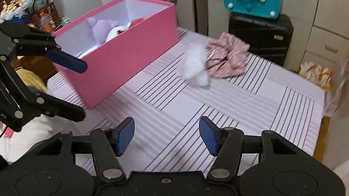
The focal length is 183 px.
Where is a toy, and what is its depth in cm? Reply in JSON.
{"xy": [195, 64], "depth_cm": 32.8}
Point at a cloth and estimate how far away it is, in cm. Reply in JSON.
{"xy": [228, 55], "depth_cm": 36.7}
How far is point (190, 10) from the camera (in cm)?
136.4
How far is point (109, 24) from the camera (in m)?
0.489
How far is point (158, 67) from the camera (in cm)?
41.6
